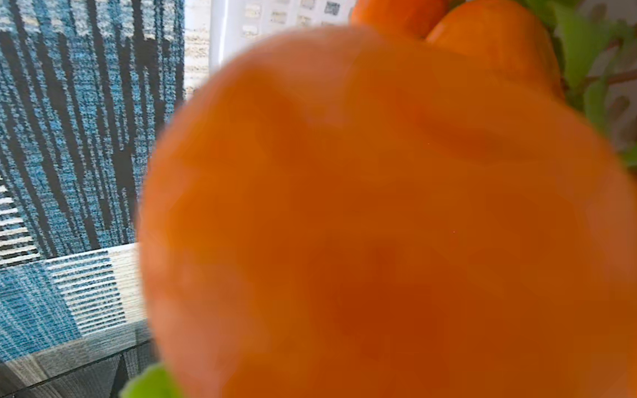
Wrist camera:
[request] Could you estimate how far pixel (136, 342) is from the camera, in inches? Digits only.
[reply] 26.4
[request] the depth at pixel (15, 181), in inches? Digits only.
[reply] 13.2
[request] Which has the lower depth value, pixel (67, 19) or pixel (141, 308)?
[reply] pixel (67, 19)
[request] Distance of pixel (25, 392) from the lens, in inches? Digits only.
[reply] 21.9
[request] What's the distance between pixel (136, 342) and pixel (25, 392), in inches? Digits only.
[reply] 6.3
[request] Please determine whether pixel (176, 19) is closer to the camera than pixel (71, 162). Reply YES or NO.
[reply] YES
[request] How far is it from pixel (71, 162) over to pixel (176, 19), in inches? Digits only.
[reply] 6.2
